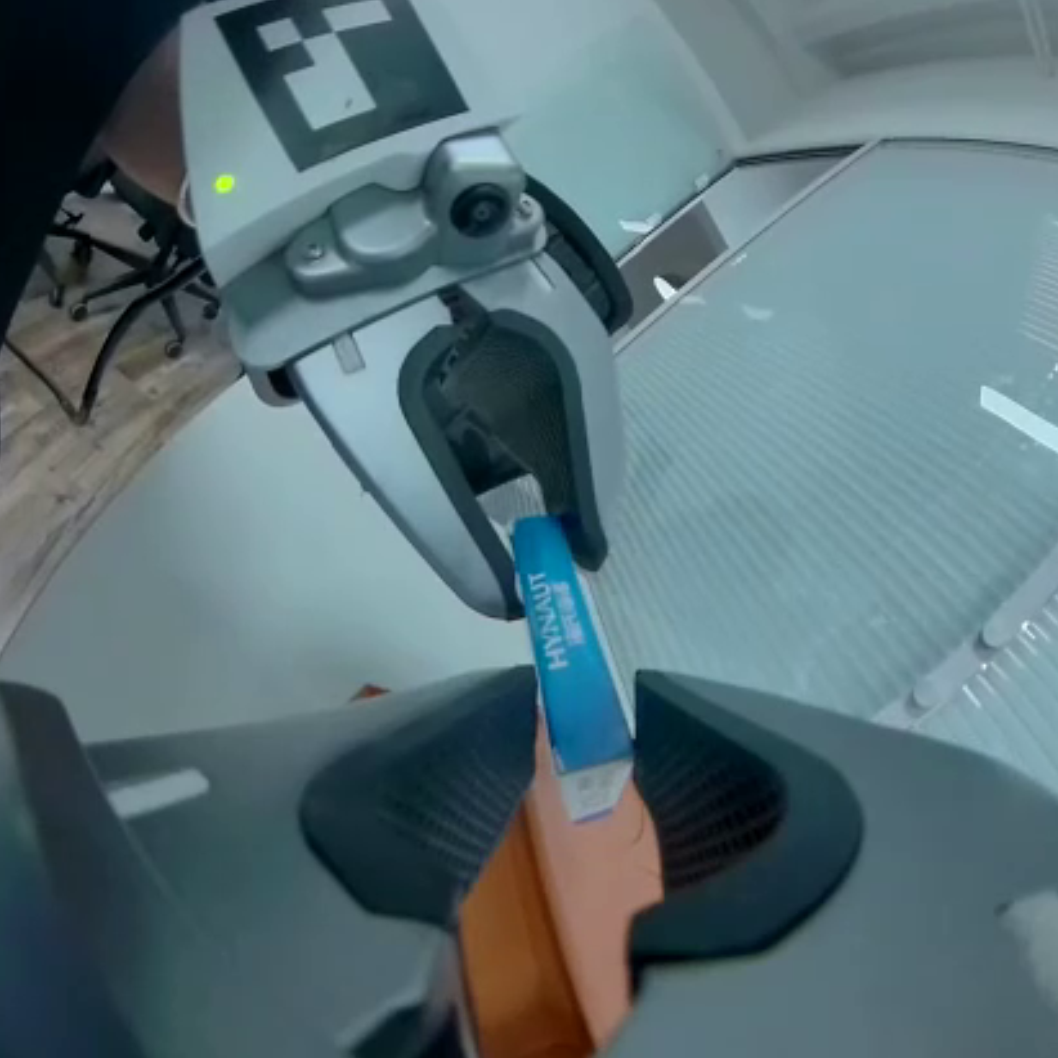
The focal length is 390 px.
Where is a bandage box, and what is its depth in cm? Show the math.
Pixel: (572, 670)
Edges: (537, 674), (610, 658)
Apparent size = √((610 - 537)² + (674 - 658)²) = 75 px
Real size ≈ 2.2 cm
Depth = focal length × real size / apparent size = 390 × 2.2 / 75 = 11.4 cm
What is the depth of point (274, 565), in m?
0.253
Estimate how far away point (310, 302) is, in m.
0.088
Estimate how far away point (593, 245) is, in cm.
43.8
